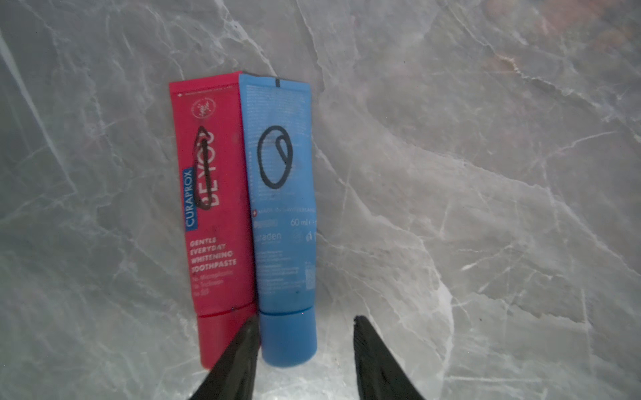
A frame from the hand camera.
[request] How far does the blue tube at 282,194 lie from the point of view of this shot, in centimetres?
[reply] 11.9 centimetres
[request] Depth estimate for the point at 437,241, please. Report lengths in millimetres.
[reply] 145 millimetres
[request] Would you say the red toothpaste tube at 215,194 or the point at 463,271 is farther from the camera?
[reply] the point at 463,271
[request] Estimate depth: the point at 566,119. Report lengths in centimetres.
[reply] 16.6 centimetres
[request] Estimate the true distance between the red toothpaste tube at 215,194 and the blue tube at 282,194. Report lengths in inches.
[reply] 1.4 inches
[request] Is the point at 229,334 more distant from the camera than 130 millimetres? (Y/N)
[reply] N
